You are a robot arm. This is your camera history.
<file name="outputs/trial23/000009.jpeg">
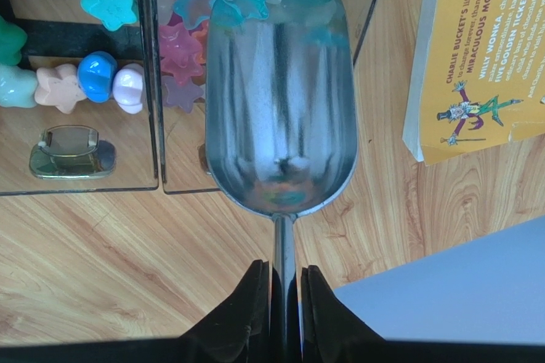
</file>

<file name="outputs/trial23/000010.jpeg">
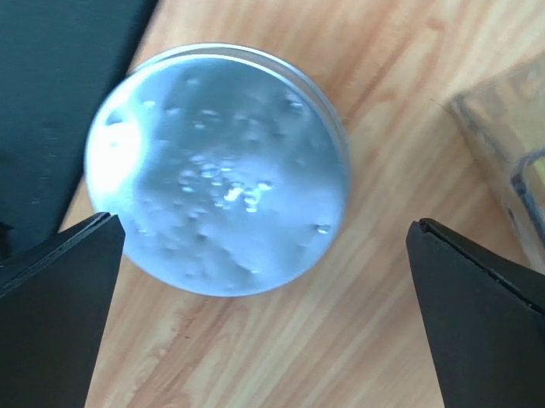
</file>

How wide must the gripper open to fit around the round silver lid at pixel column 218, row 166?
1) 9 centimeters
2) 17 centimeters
1) 9 centimeters
